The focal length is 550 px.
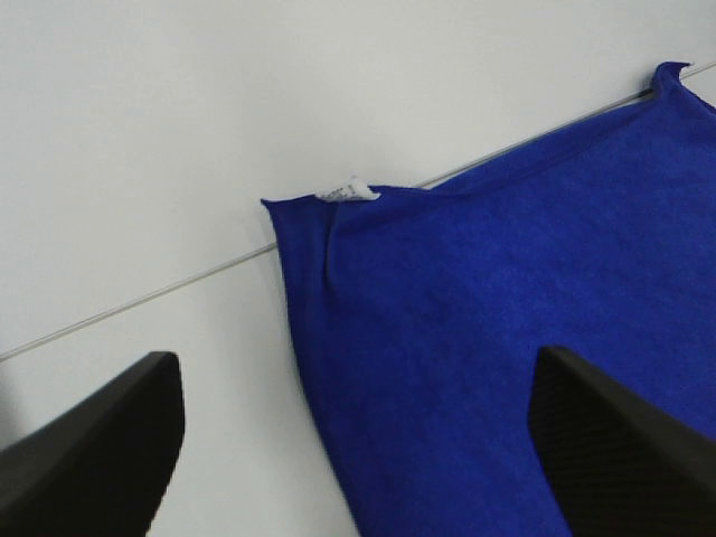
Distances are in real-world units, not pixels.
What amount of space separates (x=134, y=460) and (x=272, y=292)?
0.257 metres

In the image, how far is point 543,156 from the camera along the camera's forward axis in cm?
38.2

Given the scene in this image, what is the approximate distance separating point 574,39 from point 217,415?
0.364 metres

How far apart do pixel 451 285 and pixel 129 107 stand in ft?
0.834

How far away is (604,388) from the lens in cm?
9.8

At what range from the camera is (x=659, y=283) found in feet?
1.174

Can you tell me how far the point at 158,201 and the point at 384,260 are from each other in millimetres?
156

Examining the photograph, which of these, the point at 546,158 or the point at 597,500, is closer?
the point at 597,500

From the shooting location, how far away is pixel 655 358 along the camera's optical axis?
0.343 metres

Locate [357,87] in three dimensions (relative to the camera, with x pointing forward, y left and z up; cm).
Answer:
(39.9, -0.1, 11.3)

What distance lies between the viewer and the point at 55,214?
14.41 inches

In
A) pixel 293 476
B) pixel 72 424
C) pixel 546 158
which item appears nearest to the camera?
pixel 72 424

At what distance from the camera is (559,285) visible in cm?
35.6

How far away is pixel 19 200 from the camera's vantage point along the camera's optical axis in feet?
1.206

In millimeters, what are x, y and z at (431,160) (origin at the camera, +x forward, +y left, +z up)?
(383, -52, 58)

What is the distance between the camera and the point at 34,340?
1.121ft

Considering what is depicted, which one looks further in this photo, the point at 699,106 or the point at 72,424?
the point at 699,106

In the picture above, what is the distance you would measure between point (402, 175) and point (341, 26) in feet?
0.420

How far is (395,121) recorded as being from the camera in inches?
15.41

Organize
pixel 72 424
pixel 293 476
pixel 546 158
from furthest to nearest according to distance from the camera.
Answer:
pixel 546 158
pixel 293 476
pixel 72 424

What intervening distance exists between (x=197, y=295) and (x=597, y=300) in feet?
0.836

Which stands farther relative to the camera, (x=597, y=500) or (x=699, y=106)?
(x=699, y=106)

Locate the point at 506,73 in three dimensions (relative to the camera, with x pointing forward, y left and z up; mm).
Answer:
(405, -110, 125)
